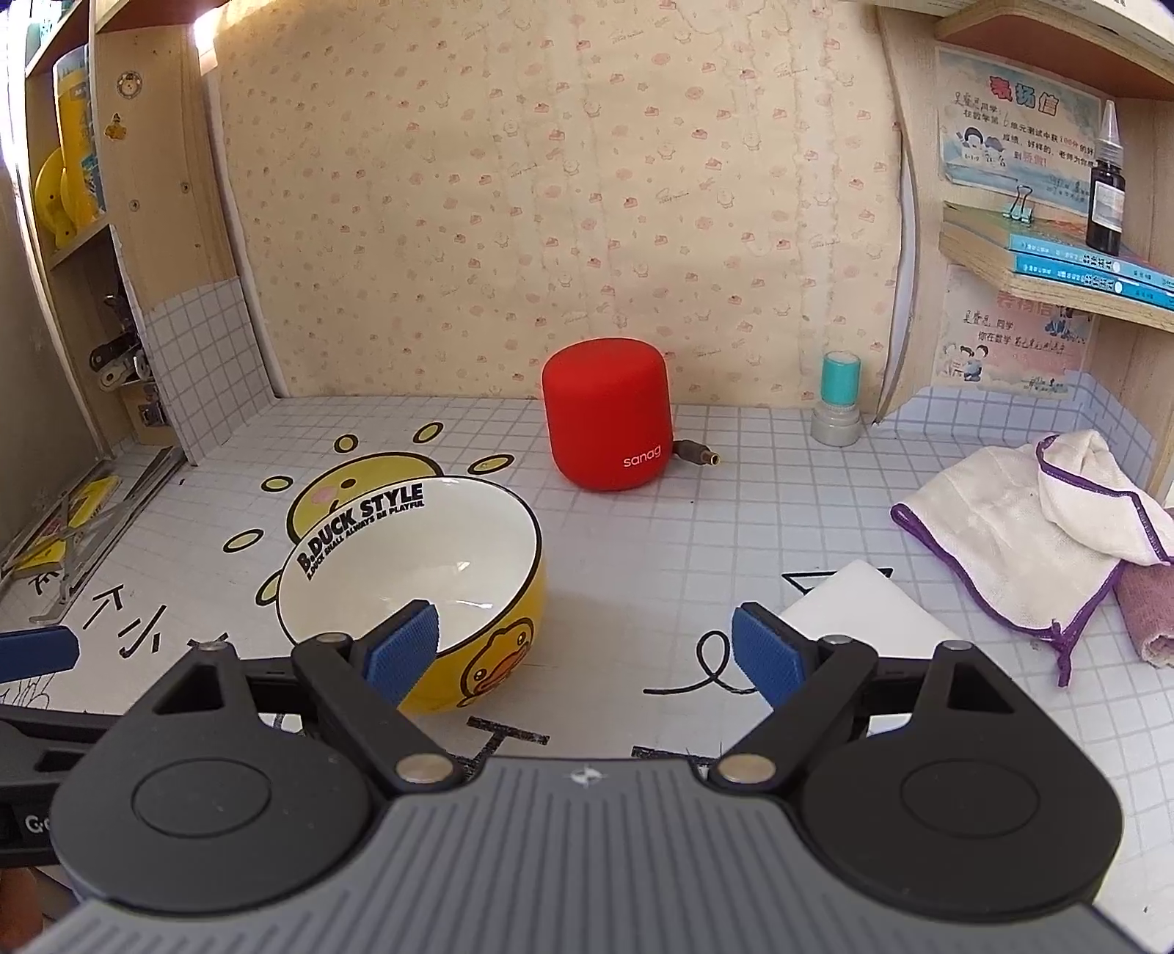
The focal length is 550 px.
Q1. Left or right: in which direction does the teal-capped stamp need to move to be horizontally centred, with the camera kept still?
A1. left

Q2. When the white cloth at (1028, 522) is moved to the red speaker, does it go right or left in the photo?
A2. left

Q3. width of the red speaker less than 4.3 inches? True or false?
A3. True

